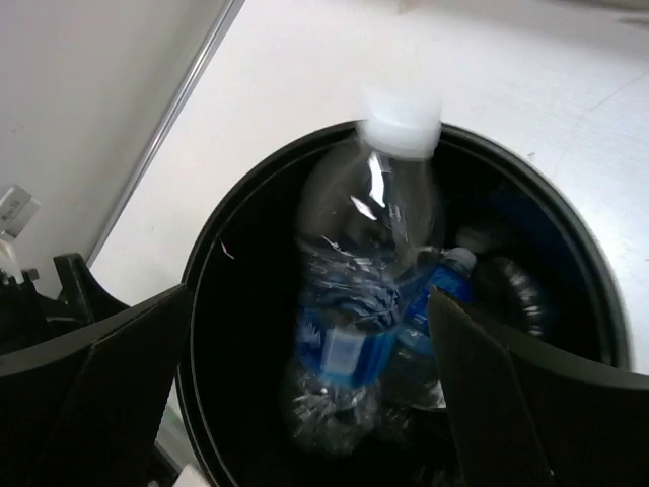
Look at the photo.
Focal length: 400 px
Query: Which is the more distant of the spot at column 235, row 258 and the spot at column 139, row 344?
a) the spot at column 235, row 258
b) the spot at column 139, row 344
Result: a
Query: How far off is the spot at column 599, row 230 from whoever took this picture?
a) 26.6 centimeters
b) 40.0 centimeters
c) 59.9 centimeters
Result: b
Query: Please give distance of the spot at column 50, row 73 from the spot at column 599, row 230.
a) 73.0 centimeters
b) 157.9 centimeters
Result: a
